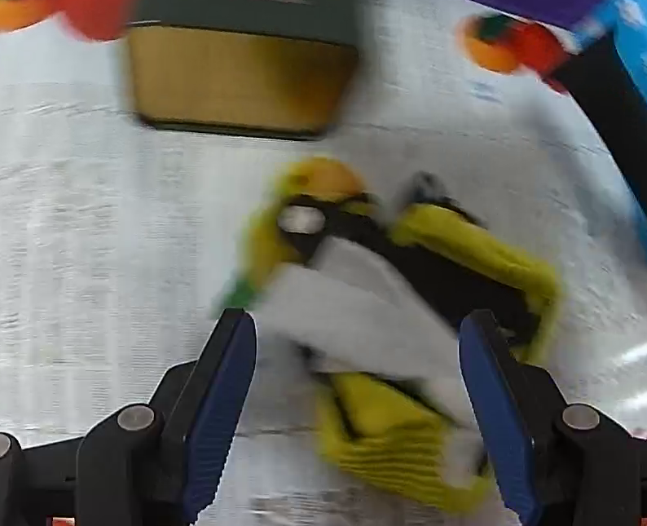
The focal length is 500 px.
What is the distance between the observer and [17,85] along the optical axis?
6.77 inches

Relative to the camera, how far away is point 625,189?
243 millimetres

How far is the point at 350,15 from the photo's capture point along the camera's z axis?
0.146m

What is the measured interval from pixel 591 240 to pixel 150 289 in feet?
0.663

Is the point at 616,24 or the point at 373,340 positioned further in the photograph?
the point at 616,24

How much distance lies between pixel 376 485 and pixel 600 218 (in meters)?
0.174

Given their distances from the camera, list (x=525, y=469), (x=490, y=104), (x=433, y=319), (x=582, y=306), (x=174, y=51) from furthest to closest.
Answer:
(x=490, y=104) > (x=582, y=306) > (x=433, y=319) > (x=174, y=51) > (x=525, y=469)

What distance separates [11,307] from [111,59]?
10.9cm

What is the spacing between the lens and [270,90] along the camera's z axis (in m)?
0.165

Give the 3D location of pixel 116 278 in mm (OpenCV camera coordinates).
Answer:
(-72, 7, 165)

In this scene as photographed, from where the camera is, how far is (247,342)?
4.65 inches

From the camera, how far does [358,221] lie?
0.180 m

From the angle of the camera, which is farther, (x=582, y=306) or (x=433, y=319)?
(x=582, y=306)

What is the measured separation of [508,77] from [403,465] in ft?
0.661

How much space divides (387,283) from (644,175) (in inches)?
3.60

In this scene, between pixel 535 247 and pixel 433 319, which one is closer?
pixel 433 319

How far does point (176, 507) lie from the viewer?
2.75 inches

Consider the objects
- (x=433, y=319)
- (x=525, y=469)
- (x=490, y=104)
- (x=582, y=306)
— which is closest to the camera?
(x=525, y=469)

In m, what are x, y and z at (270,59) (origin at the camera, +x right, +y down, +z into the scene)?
(-0.017, -0.063, 0.148)

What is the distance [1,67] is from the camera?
0.562 feet

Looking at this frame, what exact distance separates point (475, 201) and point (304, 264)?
0.089 metres

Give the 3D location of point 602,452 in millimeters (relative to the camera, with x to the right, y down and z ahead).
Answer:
(44, 33, 69)

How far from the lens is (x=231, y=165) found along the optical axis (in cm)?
18.8
